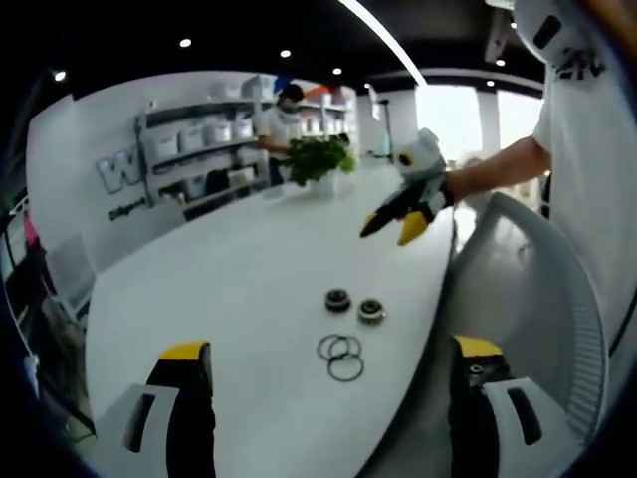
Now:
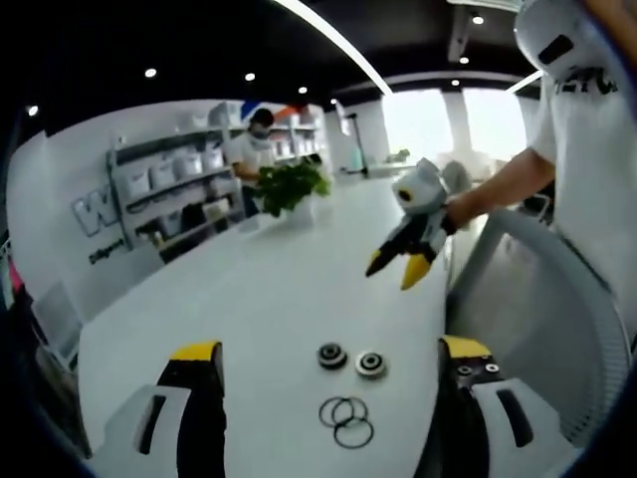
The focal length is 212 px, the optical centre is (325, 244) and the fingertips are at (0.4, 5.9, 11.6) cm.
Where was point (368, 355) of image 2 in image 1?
[369, 300]
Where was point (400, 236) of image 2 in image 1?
[397, 201]
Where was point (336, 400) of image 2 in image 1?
[335, 337]
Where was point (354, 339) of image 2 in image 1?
[359, 288]
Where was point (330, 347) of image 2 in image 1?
[336, 292]
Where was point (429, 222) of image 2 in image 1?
[427, 186]
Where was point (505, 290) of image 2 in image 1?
[501, 270]
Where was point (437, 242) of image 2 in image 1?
[435, 203]
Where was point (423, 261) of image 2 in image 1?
[421, 220]
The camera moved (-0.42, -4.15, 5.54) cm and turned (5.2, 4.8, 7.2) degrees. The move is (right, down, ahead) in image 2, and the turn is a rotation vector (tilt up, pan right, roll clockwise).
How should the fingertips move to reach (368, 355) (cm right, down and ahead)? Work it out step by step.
Same point in image 1: (369, 300)
Lens distortion: too large to triangulate
Depth by eye ≈ 25.7 cm
Right of the camera ≈ 5.9 cm
Down from the camera ≈ 15.1 cm
Offset = (right, down, depth) − fingertips = (5.9, 15.1, 25.7) − (0.4, 5.9, 11.6) = (5.5, 9.2, 14.1) cm
Between the fingers? no
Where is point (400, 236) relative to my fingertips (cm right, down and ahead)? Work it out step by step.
Same point in image 1: (397, 201)
Lens distortion: too large to triangulate
Depth by eye ≈ 33.0 cm
Right of the camera ≈ 12.2 cm
Down from the camera ≈ -1.3 cm
Offset = (right, down, depth) − fingertips = (12.2, -1.3, 33.0) − (0.4, 5.9, 11.6) = (11.8, -7.2, 21.4) cm
Between the fingers? no
